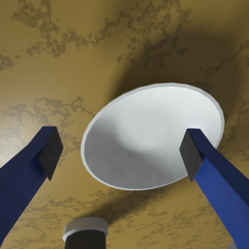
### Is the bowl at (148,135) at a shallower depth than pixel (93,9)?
no

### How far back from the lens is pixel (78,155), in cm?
20.1 centimeters

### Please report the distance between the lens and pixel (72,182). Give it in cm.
23.4 centimeters

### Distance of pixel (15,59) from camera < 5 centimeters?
no

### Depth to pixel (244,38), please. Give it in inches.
5.6 inches

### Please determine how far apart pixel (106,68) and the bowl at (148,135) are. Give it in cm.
9.3 centimeters

